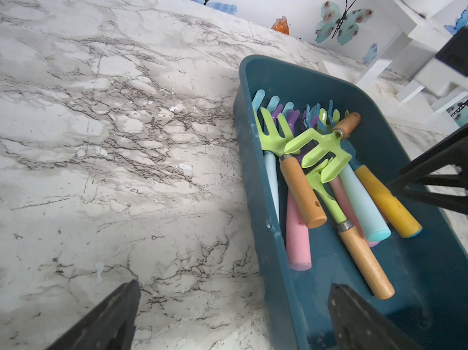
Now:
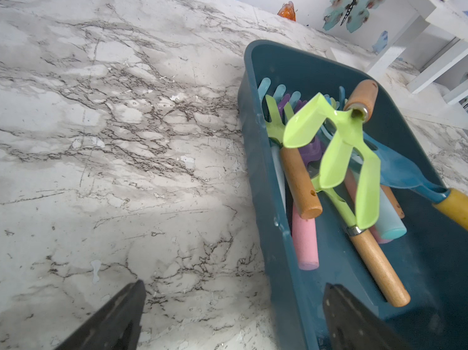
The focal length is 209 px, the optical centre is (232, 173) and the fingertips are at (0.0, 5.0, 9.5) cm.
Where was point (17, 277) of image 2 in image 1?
[25, 278]
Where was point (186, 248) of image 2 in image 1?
[184, 251]
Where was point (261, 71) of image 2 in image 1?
[256, 83]
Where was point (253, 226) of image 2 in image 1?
[248, 229]
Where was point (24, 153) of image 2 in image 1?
[32, 162]
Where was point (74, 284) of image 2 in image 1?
[79, 285]
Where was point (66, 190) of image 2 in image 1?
[71, 196]
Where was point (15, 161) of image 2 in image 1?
[24, 169]
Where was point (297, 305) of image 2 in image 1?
[288, 304]
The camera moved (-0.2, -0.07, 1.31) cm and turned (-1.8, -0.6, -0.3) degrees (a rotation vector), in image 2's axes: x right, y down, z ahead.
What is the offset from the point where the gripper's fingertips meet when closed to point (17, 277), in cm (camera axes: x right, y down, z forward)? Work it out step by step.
Same point in image 1: (25, 278)
Lens distortion: small
With the camera's turn undone = (25, 278) rotated by (1.8, 0.6, 0.3) degrees = (32, 268)
Shift in x = 32 - 17 = 15 px
Pixels from centre = 32 - 232 = -200 px
Depth = (focal length * move right - pixels from centre * move ahead) / shift = (209 * (-0.2) - (-200) * 1.31) / 15 = (-41.8 - (-262)) / 15 = 220.2 / 15 = 14.7 cm
Right of the camera ~ -15.2 cm
Down from the camera ~ 6.8 cm
Offset = (right, down, depth) - fingertips = (-15.2, 6.8, 14.7) - (0.0, 5.0, 9.5) = (-15.2, 1.8, 5.2) cm
Between the fingers? no
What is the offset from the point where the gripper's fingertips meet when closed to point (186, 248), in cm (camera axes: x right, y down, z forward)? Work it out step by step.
Same point in image 1: (184, 251)
Lens distortion: small
With the camera's turn undone = (184, 251) rotated by (1.8, 0.6, 0.3) degrees = (186, 243)
Shift in y = 243 - 248 = -5 px, too small to triangulate
Estimated depth ~ 18.9 cm
Right of the camera ~ -4.2 cm
Down from the camera ~ 6.4 cm
Offset = (right, down, depth) - fingertips = (-4.2, 6.4, 18.9) - (0.0, 5.0, 9.5) = (-4.2, 1.4, 9.4) cm
Between the fingers? no
